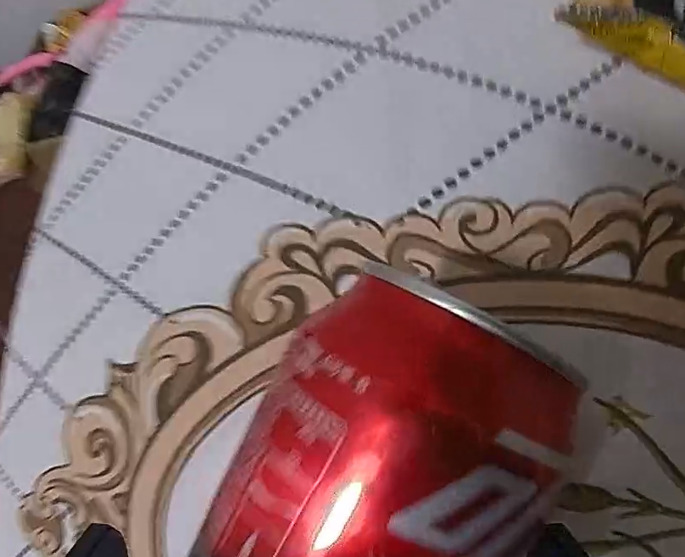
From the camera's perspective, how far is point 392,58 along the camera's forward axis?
6.31 inches

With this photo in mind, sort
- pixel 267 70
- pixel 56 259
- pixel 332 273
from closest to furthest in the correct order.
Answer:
pixel 332 273, pixel 267 70, pixel 56 259

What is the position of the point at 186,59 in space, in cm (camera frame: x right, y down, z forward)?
(-6.3, -9.3, 19.7)

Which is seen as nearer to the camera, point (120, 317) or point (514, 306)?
point (514, 306)

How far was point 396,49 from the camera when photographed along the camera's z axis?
0.160 metres

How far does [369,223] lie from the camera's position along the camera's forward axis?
0.496ft

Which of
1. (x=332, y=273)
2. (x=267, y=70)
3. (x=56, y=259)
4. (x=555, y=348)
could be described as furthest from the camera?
(x=56, y=259)

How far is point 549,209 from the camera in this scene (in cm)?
13.2

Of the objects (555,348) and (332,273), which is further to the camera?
(332,273)

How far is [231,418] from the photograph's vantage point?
0.156m

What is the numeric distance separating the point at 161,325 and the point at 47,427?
3.05 inches

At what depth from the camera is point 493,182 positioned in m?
0.140

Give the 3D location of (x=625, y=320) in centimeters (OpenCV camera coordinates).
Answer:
(7.2, 0.8, 11.9)

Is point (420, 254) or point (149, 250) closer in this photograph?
point (420, 254)

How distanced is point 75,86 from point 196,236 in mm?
640

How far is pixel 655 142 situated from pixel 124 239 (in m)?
0.183

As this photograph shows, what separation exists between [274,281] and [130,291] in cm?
6.1

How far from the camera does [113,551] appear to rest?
91 millimetres

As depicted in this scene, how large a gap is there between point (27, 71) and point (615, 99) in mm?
883

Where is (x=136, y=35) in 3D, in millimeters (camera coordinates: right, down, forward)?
(-94, -119, 215)

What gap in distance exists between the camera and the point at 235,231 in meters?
0.169

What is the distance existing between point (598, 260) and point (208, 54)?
0.528 feet

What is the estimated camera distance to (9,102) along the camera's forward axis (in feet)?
2.235
